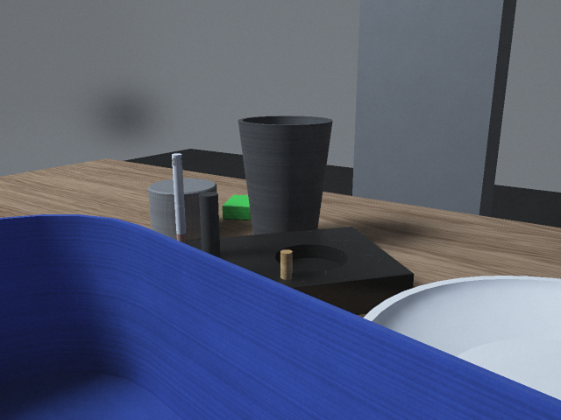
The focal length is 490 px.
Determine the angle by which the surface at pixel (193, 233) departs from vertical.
0°
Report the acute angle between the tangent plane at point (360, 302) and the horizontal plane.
90°
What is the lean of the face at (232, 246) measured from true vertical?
90°
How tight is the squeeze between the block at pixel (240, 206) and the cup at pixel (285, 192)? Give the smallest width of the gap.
1.3in
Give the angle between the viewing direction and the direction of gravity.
74°
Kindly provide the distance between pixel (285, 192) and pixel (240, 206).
3.7in
